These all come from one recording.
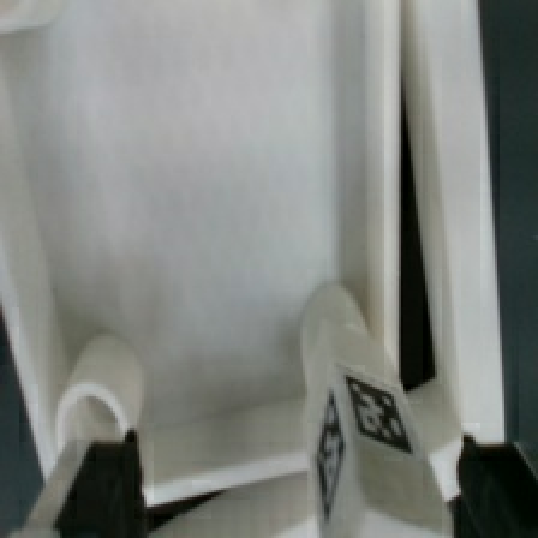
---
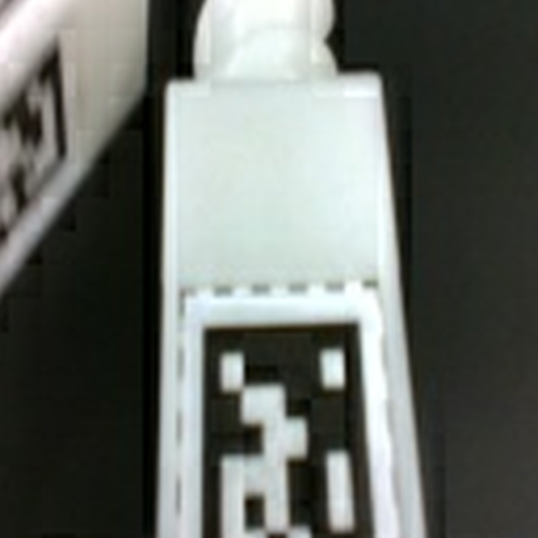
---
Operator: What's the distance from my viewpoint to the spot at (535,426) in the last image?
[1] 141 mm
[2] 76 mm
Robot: 1
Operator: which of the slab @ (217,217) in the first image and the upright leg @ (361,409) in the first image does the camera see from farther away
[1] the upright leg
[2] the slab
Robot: 2
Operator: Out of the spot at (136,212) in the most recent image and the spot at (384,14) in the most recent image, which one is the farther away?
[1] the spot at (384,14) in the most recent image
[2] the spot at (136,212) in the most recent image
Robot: 1
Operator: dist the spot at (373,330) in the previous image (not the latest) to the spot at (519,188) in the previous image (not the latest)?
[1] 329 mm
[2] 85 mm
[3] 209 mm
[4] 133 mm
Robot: 2
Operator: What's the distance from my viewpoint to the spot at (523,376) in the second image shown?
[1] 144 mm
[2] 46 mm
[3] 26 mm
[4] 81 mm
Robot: 1
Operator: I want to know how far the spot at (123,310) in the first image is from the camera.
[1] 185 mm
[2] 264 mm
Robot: 1
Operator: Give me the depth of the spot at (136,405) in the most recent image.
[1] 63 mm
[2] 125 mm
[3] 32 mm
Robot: 2
